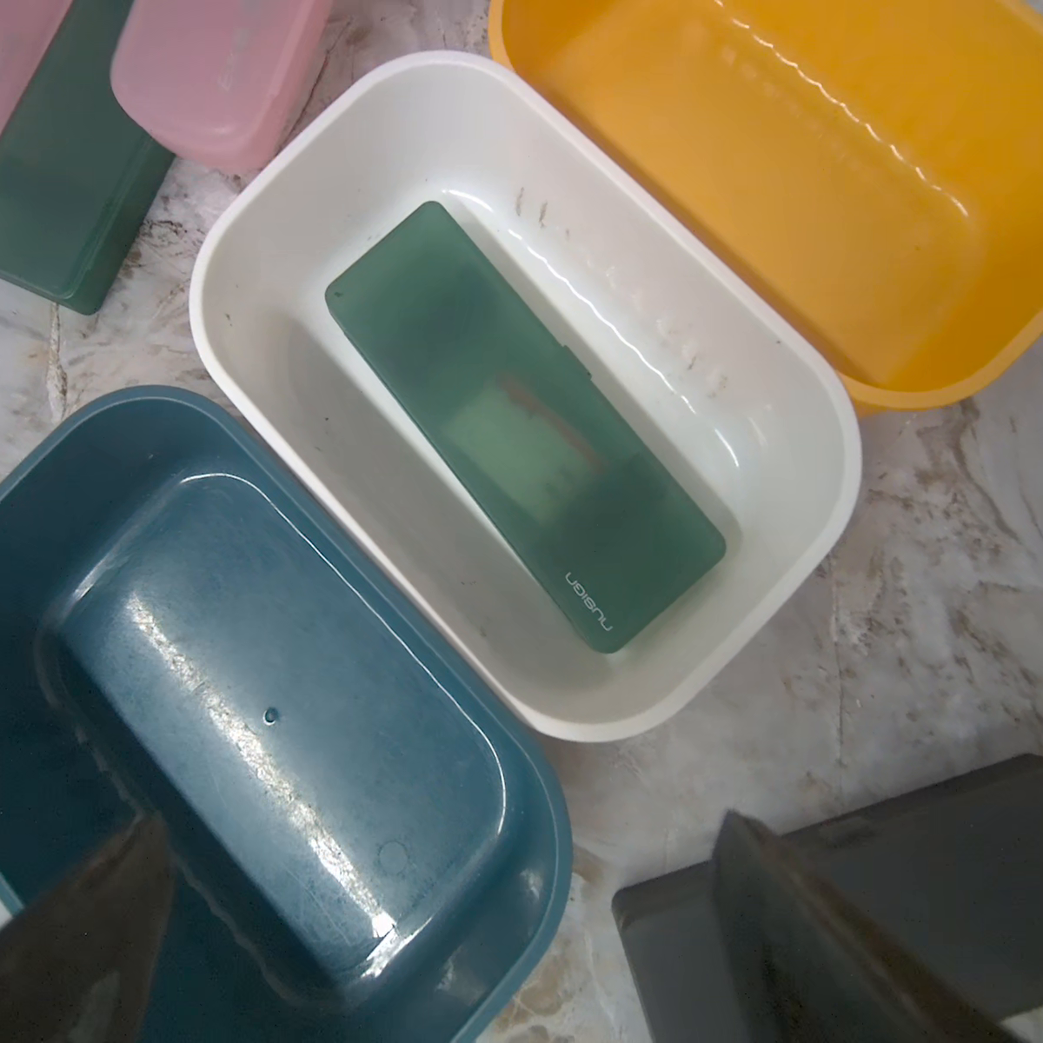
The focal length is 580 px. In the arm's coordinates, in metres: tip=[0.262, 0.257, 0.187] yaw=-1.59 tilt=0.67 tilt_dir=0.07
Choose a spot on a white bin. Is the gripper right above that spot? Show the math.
White bin: at (787, 471)
Going straight down, the gripper lands at: (471, 721)
Offset right in the picture: about 0.125 m
Offset up in the picture: about 0.093 m
Picture right, in the arm's axes = (cos(yaw), sin(yaw)) = (cos(-1.59), sin(-1.59)) = (-0.019, -1.000)
Picture up, in the arm's axes = (-sin(yaw), cos(yaw)) = (1.000, -0.019)
Move = offset right * picture right + offset up * picture up = 0.125 * (-0.019, -1.000) + 0.093 * (1.000, -0.019) = (0.091, -0.127) m
New position = tip + move = (0.262, 0.257) + (0.091, -0.127) = (0.353, 0.130) m
Length of the move = sqrt(0.091^2 + (-0.127)^2) = 0.156 m
Lined up (within 0.02 m)? 0.156 >= 0.02, so no
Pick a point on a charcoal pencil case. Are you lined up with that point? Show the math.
Charcoal pencil case: at (974, 858)
Going straight down, the gripper lands at: (471, 721)
Offset right in the picture: about 0.193 m
Offset up in the picture: about -0.042 m
Picture right, in the arm's axes = (cos(yaw), sin(yaw)) = (cos(-1.59), sin(-1.59)) = (-0.019, -1.000)
Picture up, in the arm's axes = (-sin(yaw), cos(yaw)) = (1.000, -0.019)
Move = offset right * picture right + offset up * picture up = 0.193 * (-0.019, -1.000) + (-0.042) * (1.000, -0.019) = (-0.046, -0.192) m
New position = tip + move = (0.262, 0.257) + (-0.046, -0.192) = (0.216, 0.065) m
Length of the move = sqrt((-0.046)^2 + (-0.192)^2) = 0.197 m
Lined up (within 0.02 m)? 0.197 >= 0.02, so no
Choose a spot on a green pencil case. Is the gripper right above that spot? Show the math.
Green pencil case: at (522, 423)
Going straight down, the gripper lands at: (471, 721)
Offset right in the picture: about 0.024 m
Offset up in the picture: about 0.119 m
Picture right, in the arm's axes = (cos(yaw), sin(yaw)) = (cos(-1.59), sin(-1.59)) = (-0.019, -1.000)
Picture up, in the arm's axes = (-sin(yaw), cos(yaw)) = (1.000, -0.019)
Move = offset right * picture right + offset up * picture up = 0.024 * (-0.019, -1.000) + 0.119 * (1.000, -0.019) = (0.119, -0.026) m
New position = tip + move = (0.262, 0.257) + (0.119, -0.026) = (0.381, 0.231) m
Length of the move = sqrt(0.119^2 + (-0.026)^2) = 0.122 m
Lined up (within 0.02 m)? 0.122 >= 0.02, so no
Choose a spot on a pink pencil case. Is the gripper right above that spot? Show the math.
Pink pencil case: at (218, 80)
Going straight down, the gripper lands at: (471, 721)
Offset right in the picture: about -0.111 m
Offset up in the picture: about 0.261 m
Picture right, in the arm's axes = (cos(yaw), sin(yaw)) = (cos(-1.59), sin(-1.59)) = (-0.019, -1.000)
Picture up, in the arm's axes = (-sin(yaw), cos(yaw)) = (1.000, -0.019)
Move = offset right * picture right + offset up * picture up = -0.111 * (-0.019, -1.000) + 0.261 * (1.000, -0.019) = (0.263, 0.106) m
New position = tip + move = (0.262, 0.257) + (0.263, 0.106) = (0.525, 0.363) m
Length of the move = sqrt(0.263^2 + 0.106^2) = 0.284 m
Lined up (within 0.02 m)? 0.284 >= 0.02, so no
